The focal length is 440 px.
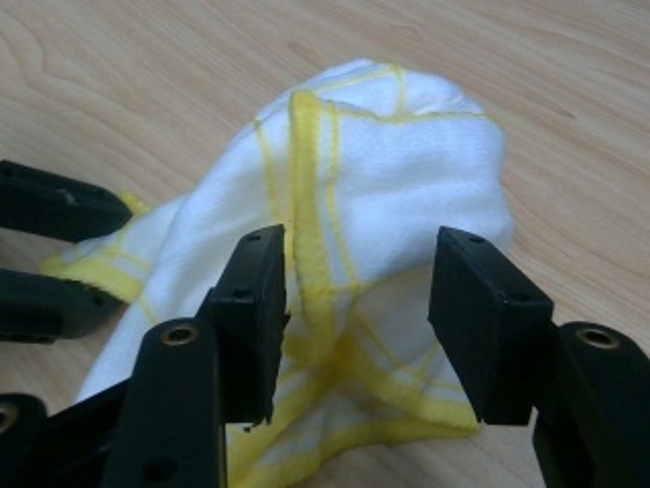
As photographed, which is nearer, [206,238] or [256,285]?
[256,285]

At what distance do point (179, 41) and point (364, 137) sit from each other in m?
0.191

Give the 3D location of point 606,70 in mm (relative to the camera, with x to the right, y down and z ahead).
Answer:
(157, -97, 248)

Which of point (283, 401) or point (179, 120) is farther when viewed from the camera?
point (179, 120)

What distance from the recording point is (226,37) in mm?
245

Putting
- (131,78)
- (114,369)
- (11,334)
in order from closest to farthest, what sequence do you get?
(114,369) → (11,334) → (131,78)

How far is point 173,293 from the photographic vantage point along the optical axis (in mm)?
105

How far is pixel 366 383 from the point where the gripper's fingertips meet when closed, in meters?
0.031

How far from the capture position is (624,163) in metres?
0.208

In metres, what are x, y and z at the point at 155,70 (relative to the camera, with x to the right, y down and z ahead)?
(-0.088, -0.090, 0.226)

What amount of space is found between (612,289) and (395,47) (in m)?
0.165

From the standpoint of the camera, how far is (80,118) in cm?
20.4

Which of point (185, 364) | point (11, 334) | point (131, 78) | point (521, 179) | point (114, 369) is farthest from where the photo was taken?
point (131, 78)

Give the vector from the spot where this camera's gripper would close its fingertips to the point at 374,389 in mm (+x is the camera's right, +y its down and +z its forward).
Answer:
(7, 32, 5)

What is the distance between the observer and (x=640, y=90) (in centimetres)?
23.9

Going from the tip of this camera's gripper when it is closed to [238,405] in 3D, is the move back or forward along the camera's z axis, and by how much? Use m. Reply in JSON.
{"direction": "back", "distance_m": 0.040}

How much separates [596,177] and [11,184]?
0.754ft

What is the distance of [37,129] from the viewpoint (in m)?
0.200

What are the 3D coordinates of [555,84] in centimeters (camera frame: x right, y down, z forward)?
(12.3, -8.6, 23.8)

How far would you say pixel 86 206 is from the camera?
143 millimetres

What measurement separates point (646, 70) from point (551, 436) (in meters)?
0.267

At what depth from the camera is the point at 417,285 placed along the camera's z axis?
0.108 m

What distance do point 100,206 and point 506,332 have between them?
13.3 centimetres

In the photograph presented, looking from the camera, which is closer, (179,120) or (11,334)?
(11,334)

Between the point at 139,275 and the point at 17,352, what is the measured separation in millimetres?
54

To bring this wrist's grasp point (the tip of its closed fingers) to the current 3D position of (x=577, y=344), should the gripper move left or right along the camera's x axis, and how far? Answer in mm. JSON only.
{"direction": "right", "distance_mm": 31}

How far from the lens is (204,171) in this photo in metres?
0.191
